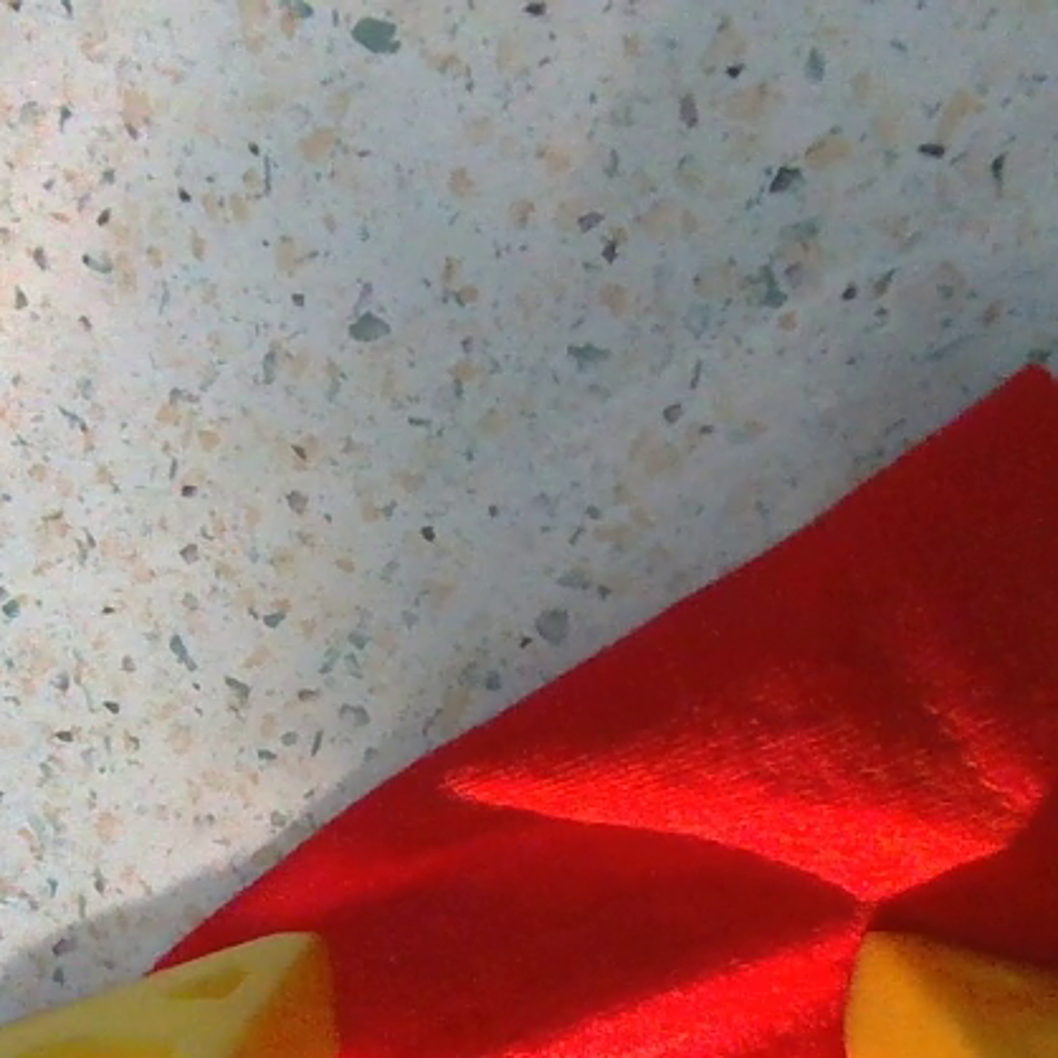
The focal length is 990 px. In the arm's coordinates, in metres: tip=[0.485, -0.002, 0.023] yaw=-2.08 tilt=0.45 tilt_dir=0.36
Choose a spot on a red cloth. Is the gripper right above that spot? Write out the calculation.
Red cloth: pixel (831, 735)
Spot straight below the gripper: (599, 979)
Offset right in the picture ≈ 0.020 m
Offset up in the picture ≈ 0.025 m
Picture right, in the arm's axes = (cos(yaw), sin(yaw)) = (cos(-2.08), sin(-2.08)) = (-0.487, -0.873)
Picture up, in the arm's axes = (-sin(yaw), cos(yaw)) = (0.873, -0.487)
Move = offset right × picture right + offset up × picture up = 0.020 × (-0.487, -0.873) + 0.025 × (0.873, -0.487) = (0.012, -0.030) m
Goal = tip + move = (0.485, -0.002) + (0.012, -0.030) = (0.497, -0.032) m
Length of the move = √(0.012² + (-0.030)²) = 0.032 m
Lined up (within 0.02 m)? 0.032 ≥ 0.02, so no
